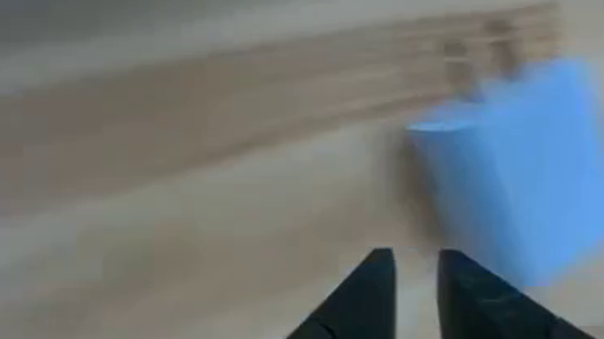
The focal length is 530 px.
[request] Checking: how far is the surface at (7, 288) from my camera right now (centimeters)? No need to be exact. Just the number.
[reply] 11
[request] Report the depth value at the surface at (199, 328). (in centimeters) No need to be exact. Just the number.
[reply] 12
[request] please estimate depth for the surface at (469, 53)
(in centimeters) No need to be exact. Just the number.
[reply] 13
